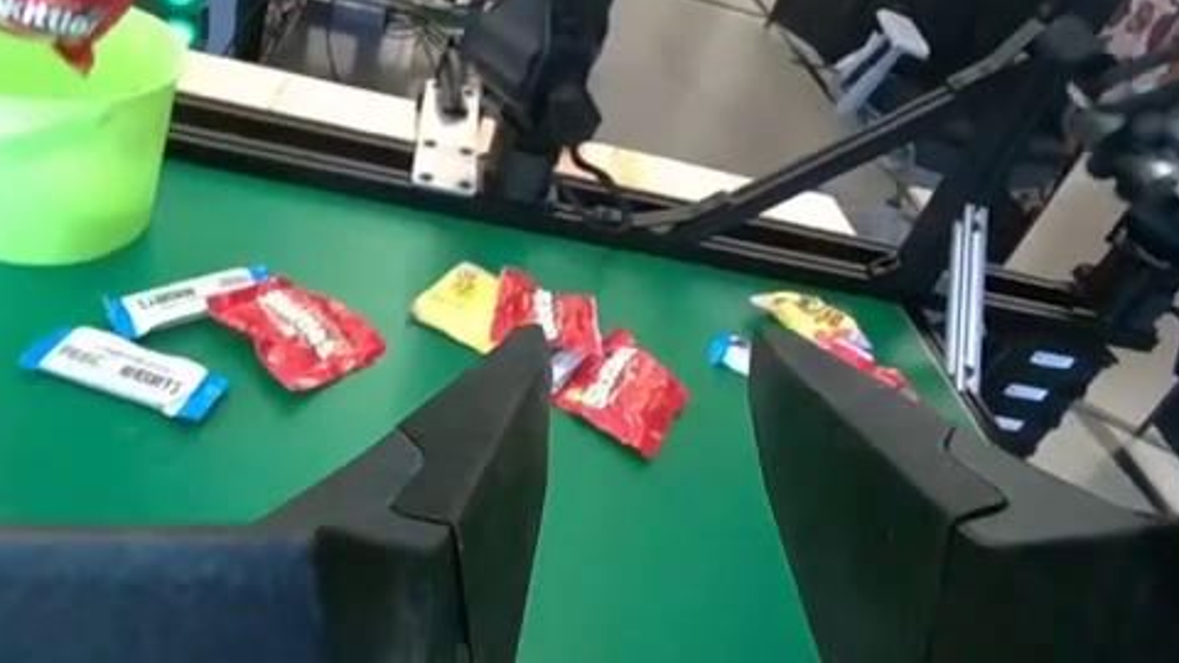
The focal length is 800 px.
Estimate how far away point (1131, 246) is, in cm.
75.3
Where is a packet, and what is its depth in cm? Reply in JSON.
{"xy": [165, 381], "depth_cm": 40.6}
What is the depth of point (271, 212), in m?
0.561
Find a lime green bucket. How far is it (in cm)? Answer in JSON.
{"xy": [38, 138], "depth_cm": 40.2}
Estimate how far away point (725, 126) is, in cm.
306.3
